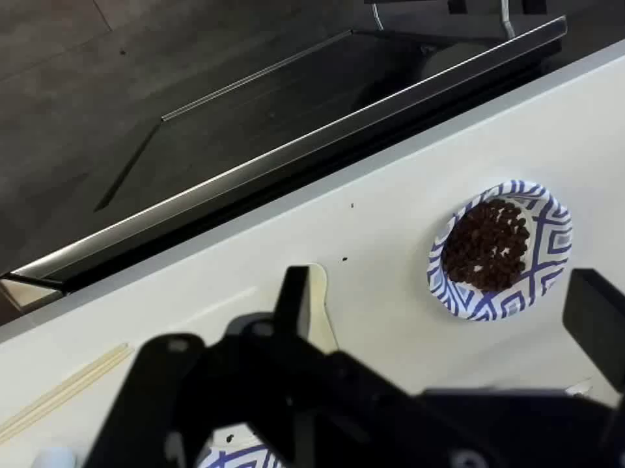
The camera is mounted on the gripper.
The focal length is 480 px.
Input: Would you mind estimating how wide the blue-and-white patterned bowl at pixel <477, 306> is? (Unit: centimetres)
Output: ~14 centimetres
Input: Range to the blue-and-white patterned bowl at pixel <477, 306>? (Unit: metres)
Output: ~0.49 metres
